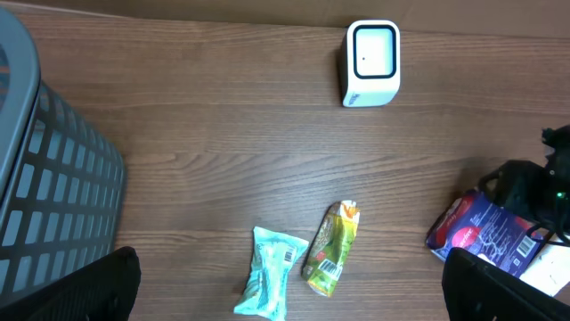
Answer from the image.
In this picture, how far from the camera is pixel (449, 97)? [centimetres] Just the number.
54.8
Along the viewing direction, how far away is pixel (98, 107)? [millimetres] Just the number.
483
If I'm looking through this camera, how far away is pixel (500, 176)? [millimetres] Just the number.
401
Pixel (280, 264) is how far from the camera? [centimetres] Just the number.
42.3
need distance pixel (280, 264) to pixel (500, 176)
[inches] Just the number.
13.2
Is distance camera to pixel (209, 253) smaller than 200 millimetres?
No.
